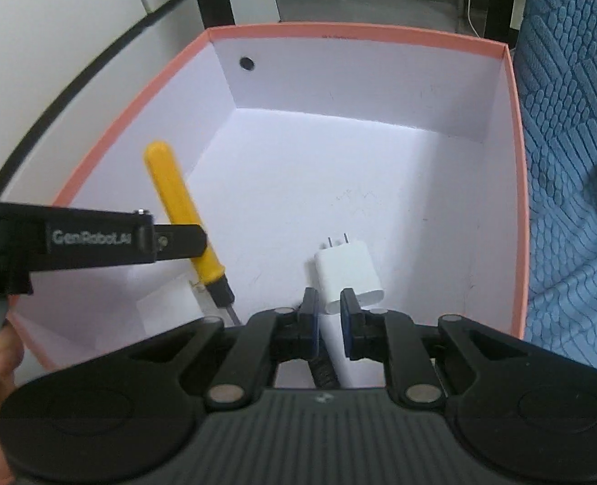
Question: Please report the distance between the lens and the blue blanket located at [593, 71]. [inches] Leave out the unit.
Answer: 7.3

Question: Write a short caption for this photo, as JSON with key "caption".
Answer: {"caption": "A robot gripper over a white bin holding a yellow-handled tool and a white plug adapter"}

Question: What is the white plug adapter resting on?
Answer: It is resting on the white floor of a bin with a pinkish-orange rim.

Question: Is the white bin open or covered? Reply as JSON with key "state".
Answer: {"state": "open"}

Question: What's the camera depth reading for the point at [40, 230]? [inches] Leave out the unit.
Answer: 3.5

